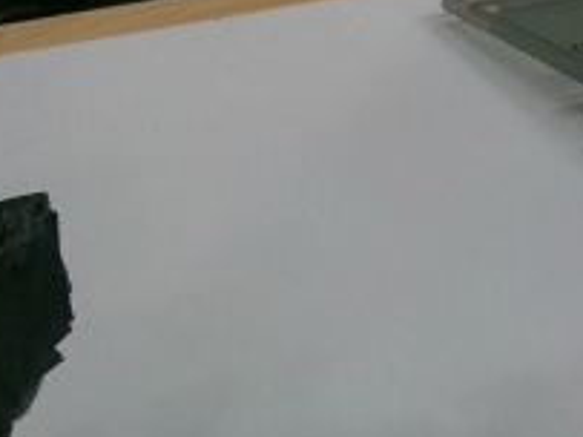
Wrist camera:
> I'd like the distance from the camera to the spot at (288,357). Round it. Reply in plain English.
The z-distance from the camera to the spot at (288,357) is 21 centimetres.
> Determine the additional camera distance of the spot at (288,110) over the spot at (225,363). Round it. Reply in plain English.
Along the optical axis, the spot at (288,110) is offset behind the spot at (225,363) by 12 centimetres.
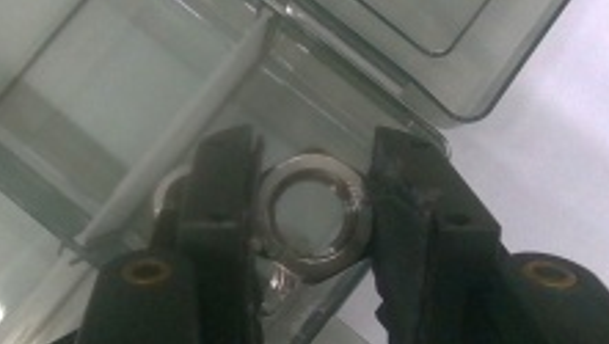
> I'd like the distance from the camera to the spot at (213,166). Round it. Reply in plain English.
The z-distance from the camera to the spot at (213,166) is 9 centimetres.
> Determine the additional camera distance of the spot at (307,108) over the spot at (558,306). Round it. Reply in plain English.
Along the optical axis, the spot at (307,108) is offset behind the spot at (558,306) by 9 centimetres.
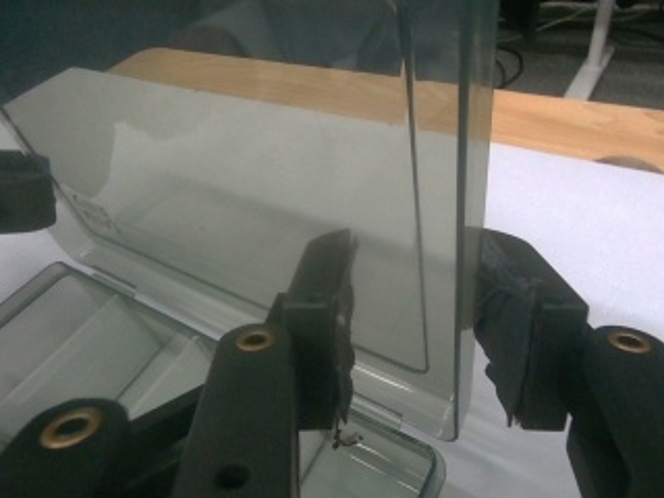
> I'd like the distance from the camera to the spot at (17,225). Round it. Reply in plain English.
The z-distance from the camera to the spot at (17,225) is 19 centimetres.
> Determine the additional camera distance of the spot at (181,314) over the spot at (652,349). Round it. Reply in plain English.
Along the optical axis, the spot at (181,314) is offset behind the spot at (652,349) by 13 centimetres.
